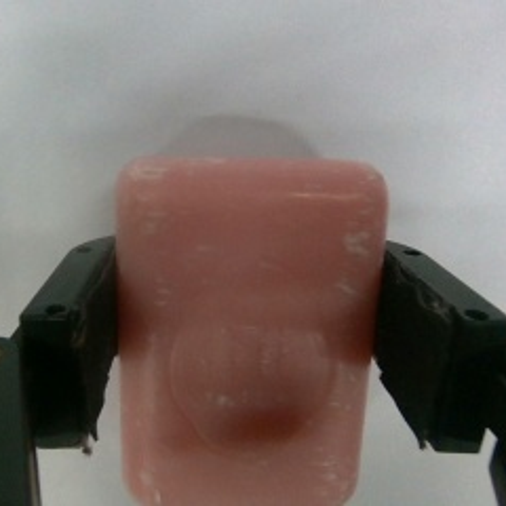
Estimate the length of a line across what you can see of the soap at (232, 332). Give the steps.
True size: about 4.6 cm
Opposite edges: (121, 332), (372, 332)
Size in pixels = 372 - 121 = 251 px
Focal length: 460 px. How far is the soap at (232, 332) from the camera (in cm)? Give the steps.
Depth = focal length * true size / size in pixels = 460 * 4.6 / 251 = 8.4 cm
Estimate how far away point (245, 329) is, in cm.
8.0
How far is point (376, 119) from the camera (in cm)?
11.3
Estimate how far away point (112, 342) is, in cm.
8.3
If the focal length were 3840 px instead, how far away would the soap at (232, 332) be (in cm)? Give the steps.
Depth = focal length * true size / size in pixels = 3840 * 4.6 / 251 = 70.4 cm
